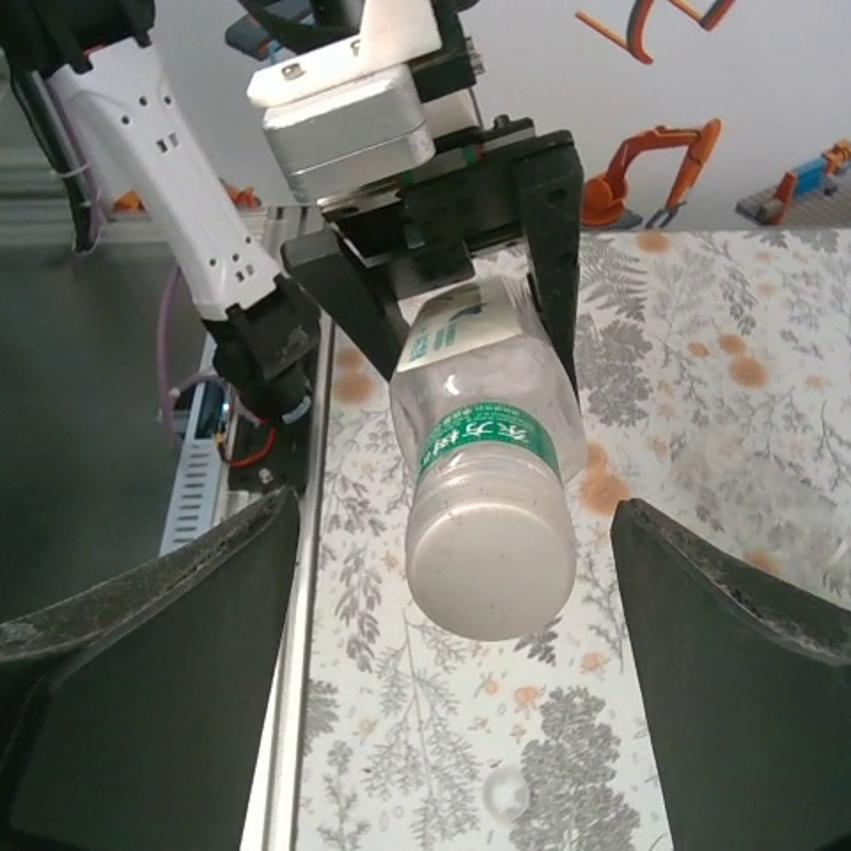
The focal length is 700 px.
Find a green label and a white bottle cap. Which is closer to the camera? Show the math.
Green label: at (484, 421), depth ≈ 19.0 cm
White bottle cap: at (491, 548), depth ≈ 15.5 cm
Compare the depths: 15.5 < 19.0
Answer: white bottle cap
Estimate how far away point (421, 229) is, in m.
0.258
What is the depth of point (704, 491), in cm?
63.3
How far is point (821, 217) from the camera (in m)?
0.937
